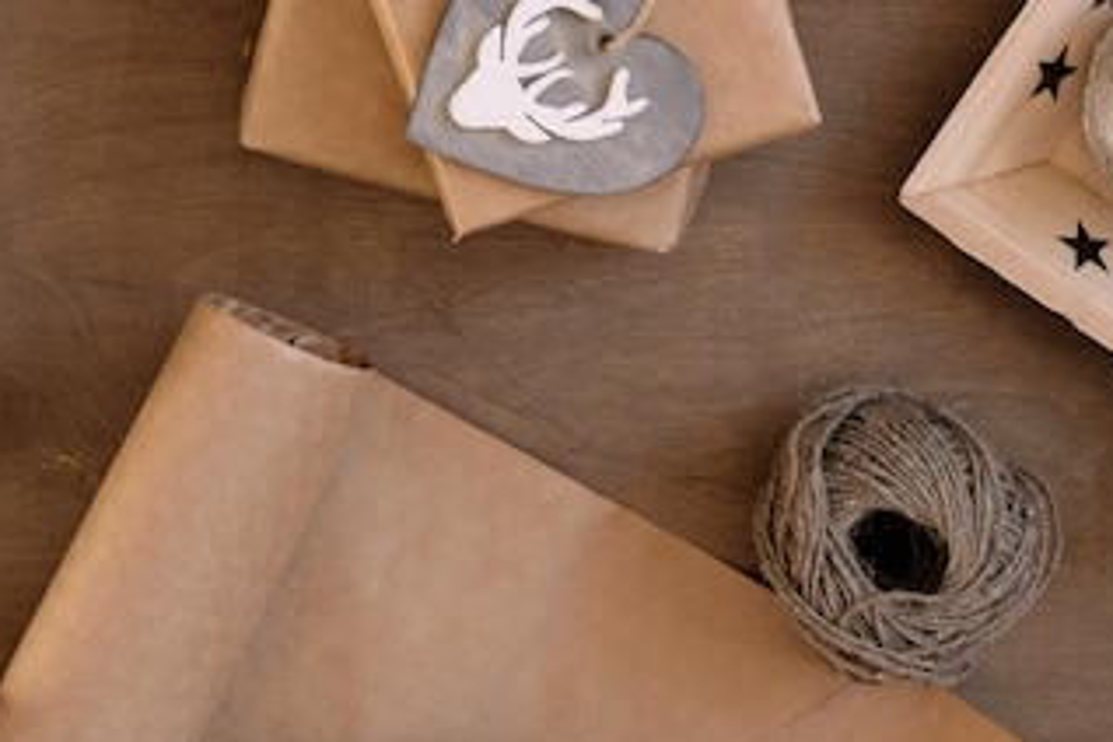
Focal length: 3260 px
The estimated depth of the spot at pixel (341,110) from the camera is 913mm.
The ball of twine @ (901,537) has a depth from the camera of 956mm.
Relative to the camera, the spot at pixel (645,323) sits at a depth of 955mm.
The spot at pixel (645,323) and the ball of twine @ (901,537) sit about 98mm from each other.
